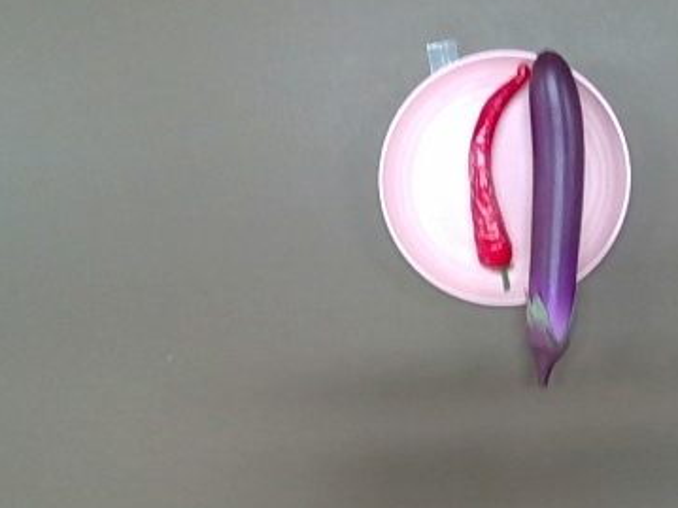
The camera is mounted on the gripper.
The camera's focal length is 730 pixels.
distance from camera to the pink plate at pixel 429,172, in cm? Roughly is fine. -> 59 cm
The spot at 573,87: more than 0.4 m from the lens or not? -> Yes
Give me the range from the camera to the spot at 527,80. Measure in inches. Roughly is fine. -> 22 in
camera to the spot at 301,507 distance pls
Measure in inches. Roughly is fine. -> 25 in
